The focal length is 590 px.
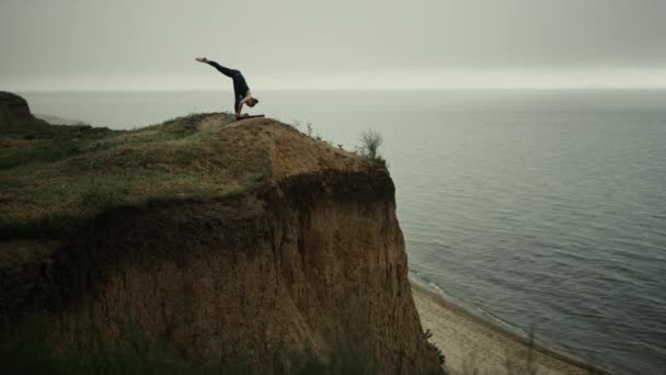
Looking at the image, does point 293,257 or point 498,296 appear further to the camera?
point 498,296

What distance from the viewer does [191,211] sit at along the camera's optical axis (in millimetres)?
13273

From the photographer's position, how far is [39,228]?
37.7 feet

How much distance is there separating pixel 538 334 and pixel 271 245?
20023 mm

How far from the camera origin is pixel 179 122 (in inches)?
835

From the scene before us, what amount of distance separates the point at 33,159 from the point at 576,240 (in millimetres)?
36614

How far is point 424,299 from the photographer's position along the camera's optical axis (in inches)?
1315

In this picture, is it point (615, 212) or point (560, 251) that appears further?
point (615, 212)

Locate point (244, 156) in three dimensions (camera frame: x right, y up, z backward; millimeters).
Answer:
(-2378, 842, -15836)

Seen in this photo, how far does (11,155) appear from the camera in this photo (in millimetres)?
18234

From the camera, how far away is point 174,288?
41.3ft

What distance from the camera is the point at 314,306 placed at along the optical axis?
52.0 ft

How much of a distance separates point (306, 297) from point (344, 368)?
9.01m

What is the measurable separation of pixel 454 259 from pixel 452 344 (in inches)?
501

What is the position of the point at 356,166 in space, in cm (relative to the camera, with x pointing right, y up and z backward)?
(73, 66, -1822)

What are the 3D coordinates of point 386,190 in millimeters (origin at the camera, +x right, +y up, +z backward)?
(1689, -87, -18672)

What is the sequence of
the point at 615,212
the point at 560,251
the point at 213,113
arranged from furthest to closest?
the point at 615,212 > the point at 560,251 > the point at 213,113

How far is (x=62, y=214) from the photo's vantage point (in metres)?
11.9

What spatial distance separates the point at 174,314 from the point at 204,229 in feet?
6.35

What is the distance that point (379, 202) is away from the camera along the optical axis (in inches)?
727

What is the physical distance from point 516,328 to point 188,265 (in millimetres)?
22094

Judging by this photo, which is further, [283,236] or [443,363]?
[443,363]

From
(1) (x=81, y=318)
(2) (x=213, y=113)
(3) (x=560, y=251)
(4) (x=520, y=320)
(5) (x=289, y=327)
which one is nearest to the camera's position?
(1) (x=81, y=318)
